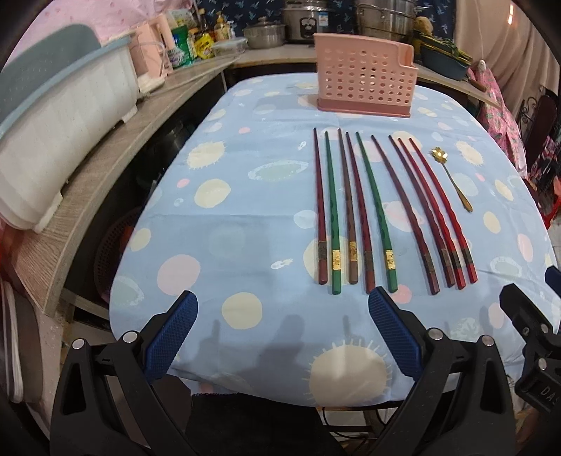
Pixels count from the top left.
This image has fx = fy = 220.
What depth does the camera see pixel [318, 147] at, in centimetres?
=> That's 28.1 centimetres.
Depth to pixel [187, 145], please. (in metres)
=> Roughly 0.332 metres from the viewpoint.
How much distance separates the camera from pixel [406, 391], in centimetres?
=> Depth: 11.3 centimetres.
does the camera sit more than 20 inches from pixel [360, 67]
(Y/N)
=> N
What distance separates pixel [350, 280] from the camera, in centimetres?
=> 17.6 centimetres.
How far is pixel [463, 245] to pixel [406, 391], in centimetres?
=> Just about 16.2 centimetres.
